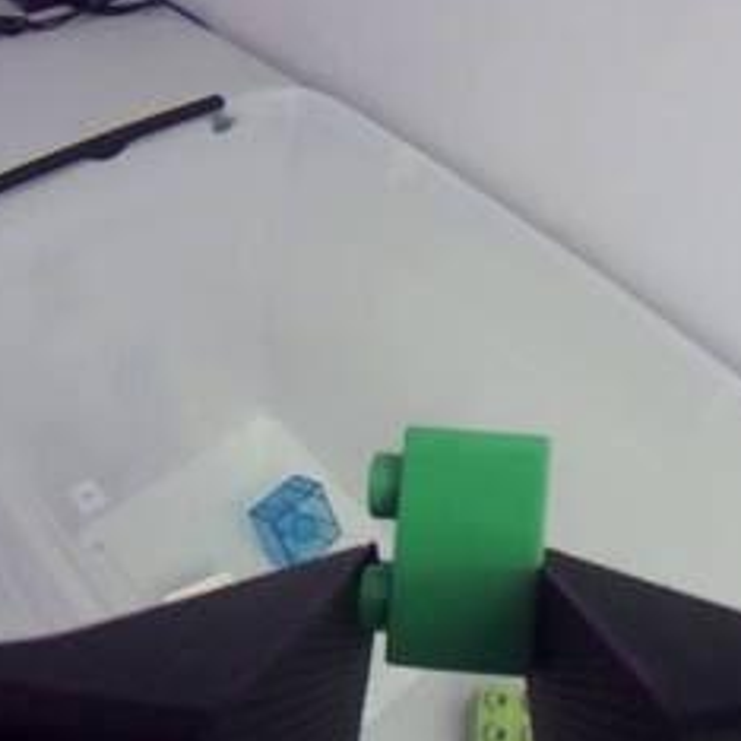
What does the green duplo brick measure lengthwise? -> It measures roughly 1.3 in.
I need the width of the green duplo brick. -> 0.8 in, roughly.
